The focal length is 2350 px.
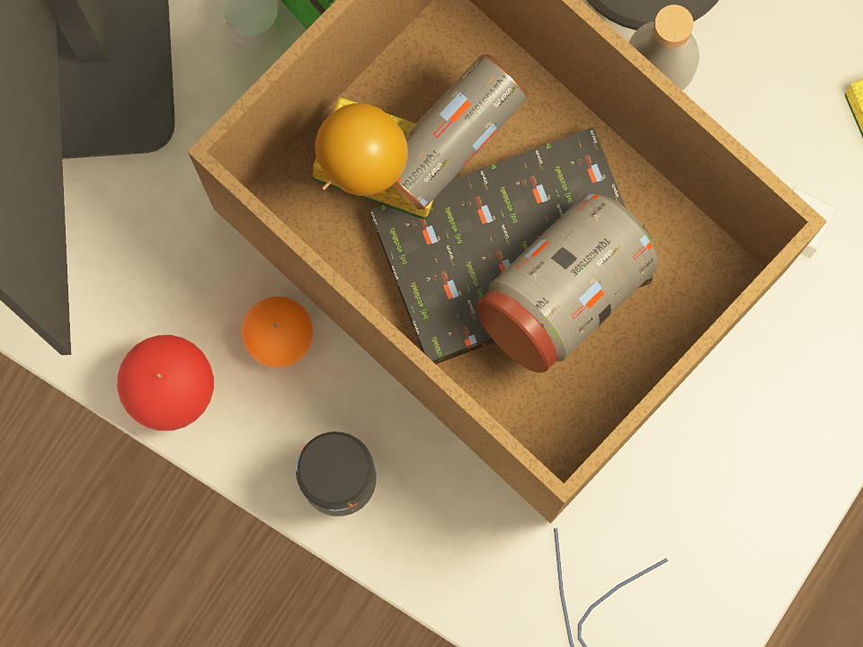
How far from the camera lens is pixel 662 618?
199.5cm

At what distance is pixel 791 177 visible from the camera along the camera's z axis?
2054mm

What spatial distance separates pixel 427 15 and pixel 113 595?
2.831 ft

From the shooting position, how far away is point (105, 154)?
205.0 cm

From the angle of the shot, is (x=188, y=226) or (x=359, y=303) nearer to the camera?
(x=359, y=303)

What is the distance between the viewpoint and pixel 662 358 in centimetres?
202.6

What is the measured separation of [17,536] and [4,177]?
1.062 meters

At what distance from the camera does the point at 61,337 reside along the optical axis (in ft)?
6.070

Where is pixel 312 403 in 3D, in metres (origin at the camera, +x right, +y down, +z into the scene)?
(-0.102, 0.068, 2.024)

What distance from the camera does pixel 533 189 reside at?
79.39 inches

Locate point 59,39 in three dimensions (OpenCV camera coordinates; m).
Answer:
(-0.326, -0.249, 2.064)

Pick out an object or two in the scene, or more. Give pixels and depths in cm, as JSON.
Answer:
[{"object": "jar", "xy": [567, 282], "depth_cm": 190.2}]

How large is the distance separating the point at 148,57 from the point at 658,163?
1.491ft

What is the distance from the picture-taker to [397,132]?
1.885m

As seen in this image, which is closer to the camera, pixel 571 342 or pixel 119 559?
pixel 571 342

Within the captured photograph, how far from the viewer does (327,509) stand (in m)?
1.930

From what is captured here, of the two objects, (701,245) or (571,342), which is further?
(701,245)

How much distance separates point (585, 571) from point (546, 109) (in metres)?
0.405
